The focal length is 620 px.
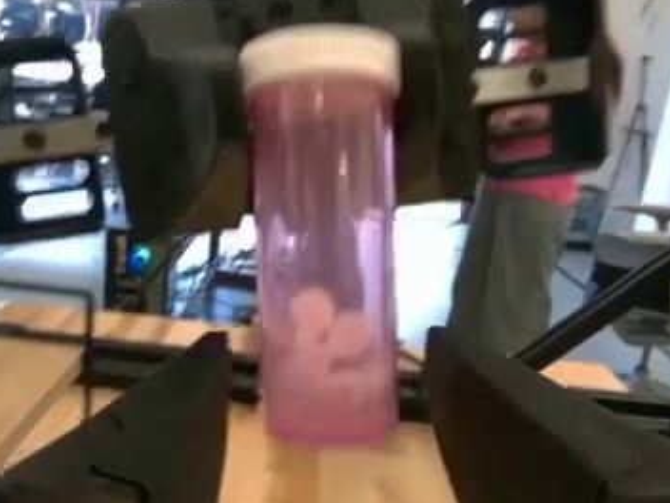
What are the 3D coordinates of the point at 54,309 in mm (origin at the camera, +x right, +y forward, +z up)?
(-344, 721, -71)

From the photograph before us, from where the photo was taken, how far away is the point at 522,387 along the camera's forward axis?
0.272 ft

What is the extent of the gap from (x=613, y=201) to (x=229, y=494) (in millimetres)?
5231

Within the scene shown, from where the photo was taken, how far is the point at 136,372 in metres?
0.588

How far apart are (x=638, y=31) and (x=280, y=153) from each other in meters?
5.223

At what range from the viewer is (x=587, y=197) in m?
5.142

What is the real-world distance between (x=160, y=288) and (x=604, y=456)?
2.055 m

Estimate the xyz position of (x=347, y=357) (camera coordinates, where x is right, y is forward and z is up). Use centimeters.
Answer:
(0.2, 9.9, -1.7)

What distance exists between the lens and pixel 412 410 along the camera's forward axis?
0.605 m

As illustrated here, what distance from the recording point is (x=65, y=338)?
63.2cm

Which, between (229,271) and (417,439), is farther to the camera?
(229,271)

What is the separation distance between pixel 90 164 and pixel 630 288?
53.4 centimetres

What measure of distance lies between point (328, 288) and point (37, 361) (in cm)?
26.4

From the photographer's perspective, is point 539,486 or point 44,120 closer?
point 539,486

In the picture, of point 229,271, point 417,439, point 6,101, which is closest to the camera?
point 6,101

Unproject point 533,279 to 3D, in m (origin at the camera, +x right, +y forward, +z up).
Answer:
(0.618, 2.020, -0.087)

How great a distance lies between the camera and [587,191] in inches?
202.06

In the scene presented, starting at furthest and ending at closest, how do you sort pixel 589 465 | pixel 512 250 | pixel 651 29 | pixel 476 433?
pixel 651 29 > pixel 512 250 > pixel 476 433 > pixel 589 465

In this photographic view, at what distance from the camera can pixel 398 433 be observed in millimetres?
577

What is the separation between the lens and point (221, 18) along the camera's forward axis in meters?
0.151

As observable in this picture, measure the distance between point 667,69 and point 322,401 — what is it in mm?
5325

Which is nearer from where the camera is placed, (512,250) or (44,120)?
(44,120)

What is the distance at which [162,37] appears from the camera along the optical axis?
14.1cm
